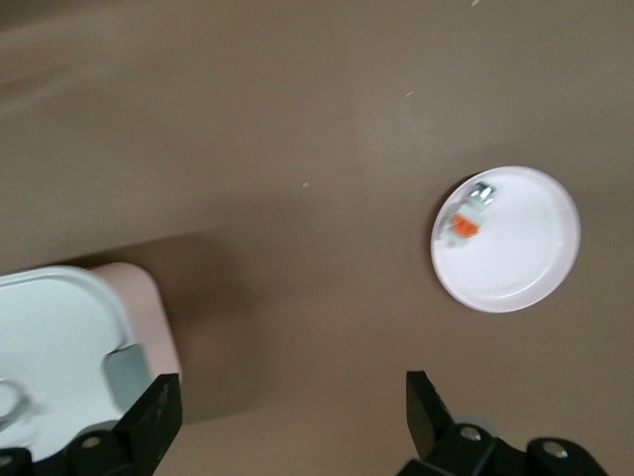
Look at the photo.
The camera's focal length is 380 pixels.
For this image, determine the depth of the pink plate at x=505, y=238.
19.5 inches or so.
In this wrist-cam shot, is the box at x=59, y=337 on the left or the right side of the fingers?
The answer is left.
How far from the camera would you say the box at x=59, y=337 is?
Its depth is about 13.6 inches.
Give the two-axis move, ignoring depth, that centers the gripper on the pink plate at x=505, y=238.
It needs 10.1 inches to the right and 0.9 inches up.
